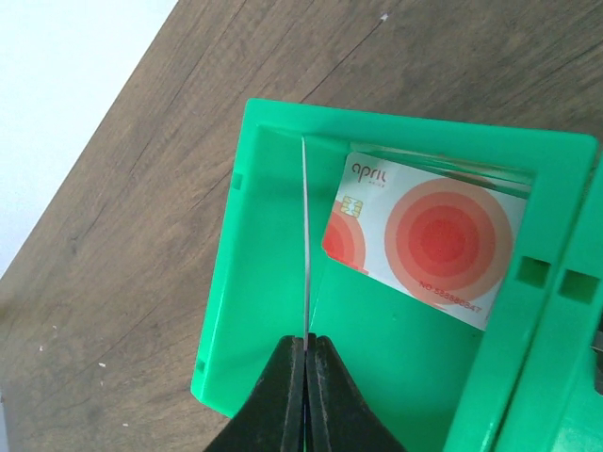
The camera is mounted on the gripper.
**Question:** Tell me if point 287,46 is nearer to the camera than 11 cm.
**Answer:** no

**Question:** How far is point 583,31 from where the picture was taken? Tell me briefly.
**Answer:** The camera is separated from point 583,31 by 14.9 cm.

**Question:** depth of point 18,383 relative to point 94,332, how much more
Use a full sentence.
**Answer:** The depth offset of point 18,383 relative to point 94,332 is 15.7 cm.

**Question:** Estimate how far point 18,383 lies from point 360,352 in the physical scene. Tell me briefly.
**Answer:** distance from point 360,352 to point 18,383 is roughly 62.4 cm

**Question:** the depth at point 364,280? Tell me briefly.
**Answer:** Point 364,280 is at a depth of 20.4 cm.

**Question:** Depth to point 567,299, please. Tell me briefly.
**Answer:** By my estimate, point 567,299 is 8.6 cm from the camera.

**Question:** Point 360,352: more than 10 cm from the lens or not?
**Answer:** yes

